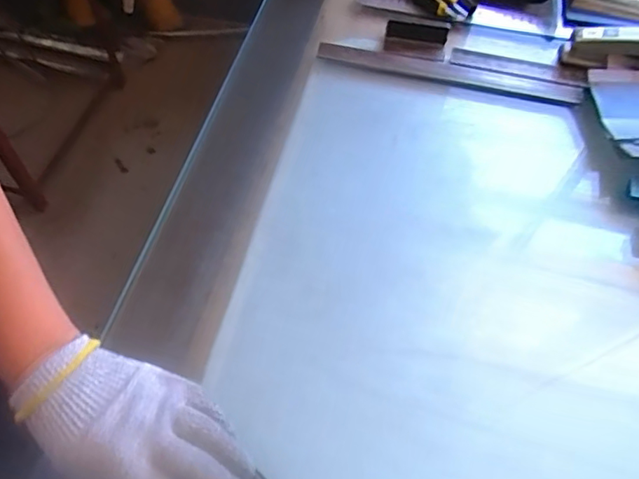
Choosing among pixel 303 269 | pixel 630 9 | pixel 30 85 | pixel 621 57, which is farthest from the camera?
pixel 30 85

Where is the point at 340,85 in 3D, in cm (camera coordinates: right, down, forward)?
(2.3, -17.6, 61.8)

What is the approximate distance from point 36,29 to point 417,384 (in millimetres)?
1849

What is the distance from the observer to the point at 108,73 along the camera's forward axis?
167.4 cm

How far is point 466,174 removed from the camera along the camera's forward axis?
55.3 centimetres

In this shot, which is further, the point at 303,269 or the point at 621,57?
the point at 621,57

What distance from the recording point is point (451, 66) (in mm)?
639

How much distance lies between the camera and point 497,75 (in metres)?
0.64

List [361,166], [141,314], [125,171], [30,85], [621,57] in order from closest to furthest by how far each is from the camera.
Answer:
[141,314], [361,166], [621,57], [125,171], [30,85]

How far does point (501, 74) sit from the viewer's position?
2.105 feet

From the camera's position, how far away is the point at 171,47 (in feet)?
6.20

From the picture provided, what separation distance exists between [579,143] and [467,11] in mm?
227

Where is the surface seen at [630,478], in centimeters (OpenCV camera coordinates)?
(23.0, 17.8, 42.6)

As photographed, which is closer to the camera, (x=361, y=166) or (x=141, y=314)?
(x=141, y=314)

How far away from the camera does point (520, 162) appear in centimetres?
56.5

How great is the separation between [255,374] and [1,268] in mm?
208

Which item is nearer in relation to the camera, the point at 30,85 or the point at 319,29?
the point at 319,29

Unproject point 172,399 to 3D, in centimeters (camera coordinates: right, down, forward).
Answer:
(-10.2, 11.1, 37.7)

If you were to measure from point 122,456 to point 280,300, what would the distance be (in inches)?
7.39

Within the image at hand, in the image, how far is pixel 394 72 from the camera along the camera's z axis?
24.85 inches

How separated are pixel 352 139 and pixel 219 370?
27.7 centimetres

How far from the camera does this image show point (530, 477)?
42.2 centimetres

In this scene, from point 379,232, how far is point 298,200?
0.09 m
